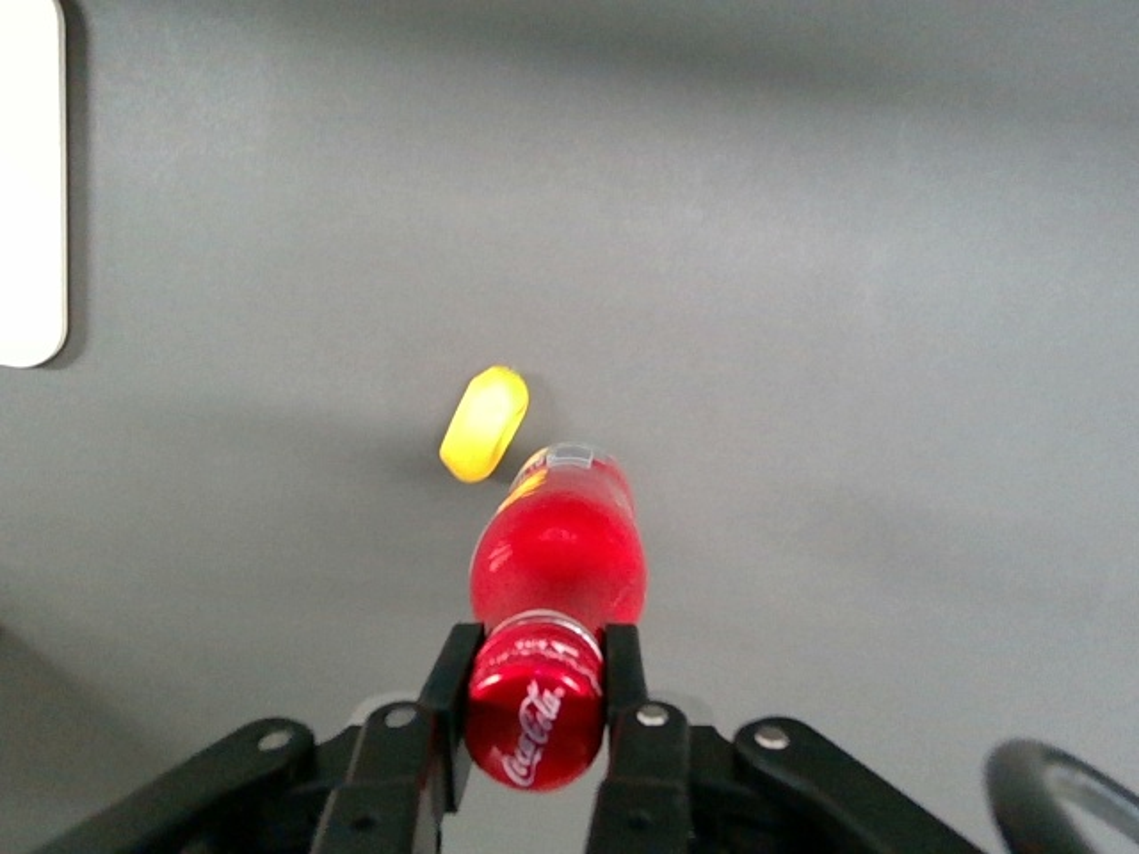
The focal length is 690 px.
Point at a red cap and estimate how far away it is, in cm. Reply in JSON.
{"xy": [536, 703], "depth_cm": 11.6}
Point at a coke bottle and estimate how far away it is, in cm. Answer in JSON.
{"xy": [559, 573], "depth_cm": 16.1}
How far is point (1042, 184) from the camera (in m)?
0.452
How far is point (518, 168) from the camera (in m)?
0.457
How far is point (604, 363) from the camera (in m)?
0.481
